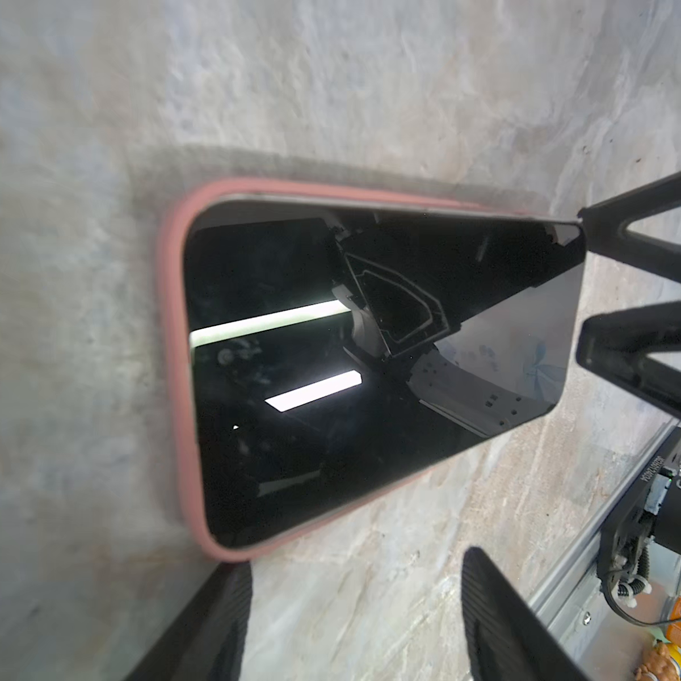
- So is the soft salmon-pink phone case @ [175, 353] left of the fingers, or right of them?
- Left
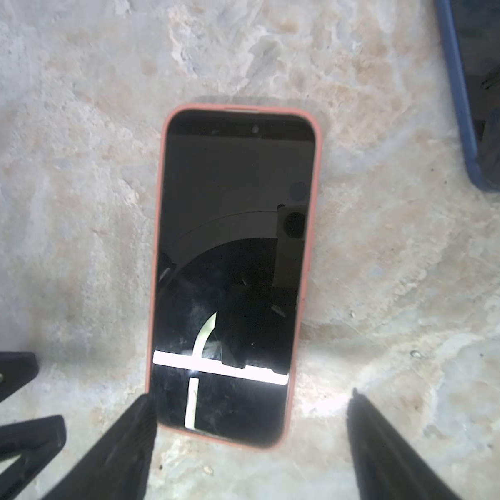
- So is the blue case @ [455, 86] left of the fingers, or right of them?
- Right
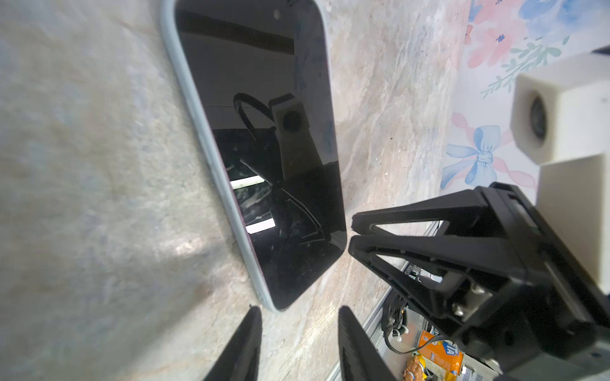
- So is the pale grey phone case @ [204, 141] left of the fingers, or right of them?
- Left
